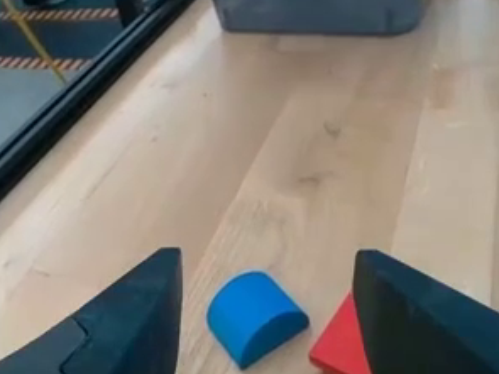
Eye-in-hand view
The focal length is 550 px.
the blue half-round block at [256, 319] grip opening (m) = 0.036
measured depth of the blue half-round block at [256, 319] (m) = 0.234
